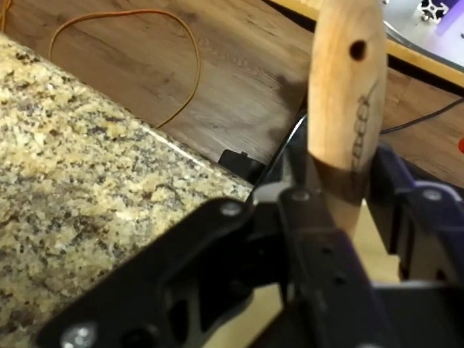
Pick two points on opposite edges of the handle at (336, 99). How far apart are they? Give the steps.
Actual span ~ 2.3 cm
Opposite edges: (307, 97), (383, 104)
Apparent span = sqrt((383 - 307)**2 + (104 - 97)**2) = 76 px
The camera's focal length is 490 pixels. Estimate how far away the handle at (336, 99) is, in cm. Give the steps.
Distance from the camera = focal length * actual span / apparent span = 490 * 2.3 / 76 = 14.8 cm
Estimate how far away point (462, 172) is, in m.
1.411
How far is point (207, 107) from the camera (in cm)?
140.0
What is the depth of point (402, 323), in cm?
8.5
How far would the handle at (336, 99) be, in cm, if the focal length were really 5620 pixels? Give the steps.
Distance from the camera = focal length * actual span / apparent span = 5620 * 2.3 / 76 = 170.1 cm
